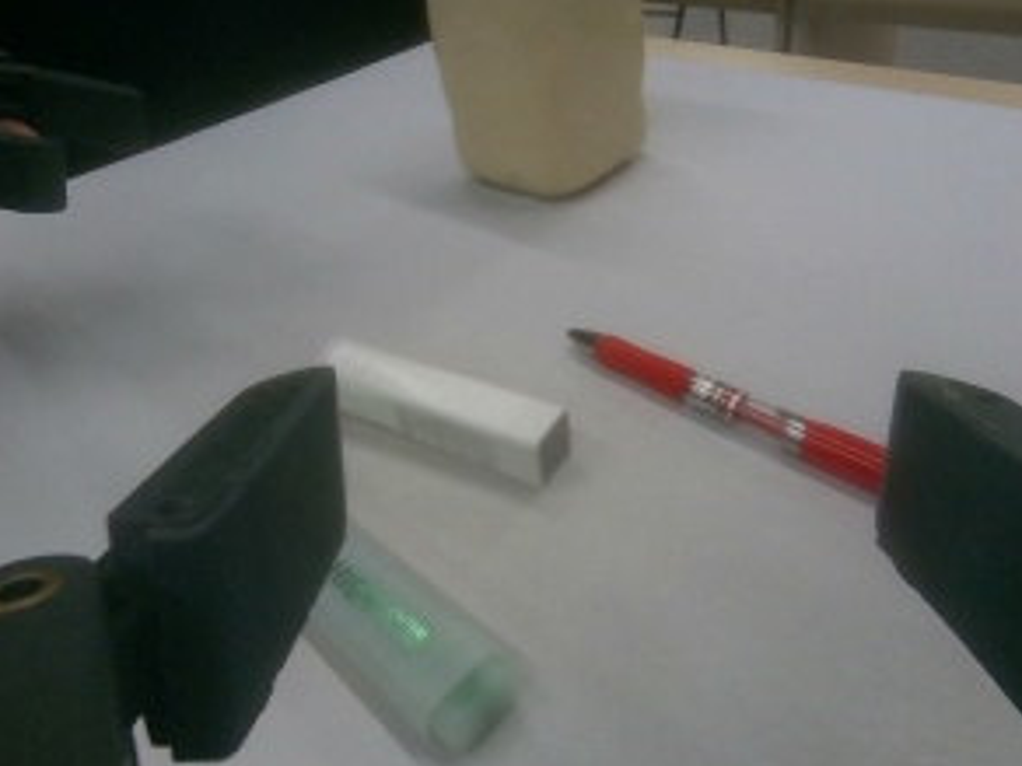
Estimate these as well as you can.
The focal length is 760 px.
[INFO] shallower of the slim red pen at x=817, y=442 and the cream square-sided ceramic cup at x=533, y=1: slim red pen
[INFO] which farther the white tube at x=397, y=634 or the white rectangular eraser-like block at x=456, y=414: white rectangular eraser-like block
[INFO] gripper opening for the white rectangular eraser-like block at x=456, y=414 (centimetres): 2.5
